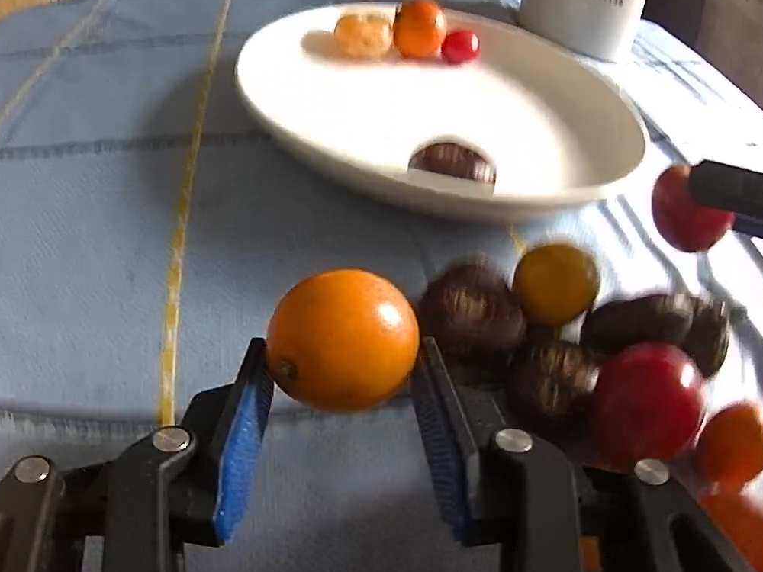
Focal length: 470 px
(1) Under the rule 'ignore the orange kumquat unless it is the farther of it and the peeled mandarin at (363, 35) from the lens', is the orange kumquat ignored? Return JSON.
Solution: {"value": "yes"}
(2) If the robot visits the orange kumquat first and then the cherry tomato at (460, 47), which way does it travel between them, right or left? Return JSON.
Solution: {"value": "right"}
